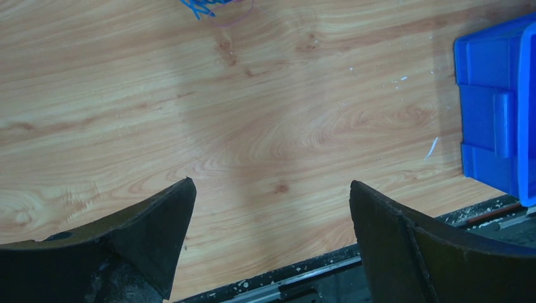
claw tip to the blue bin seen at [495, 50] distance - 0.29 metres.
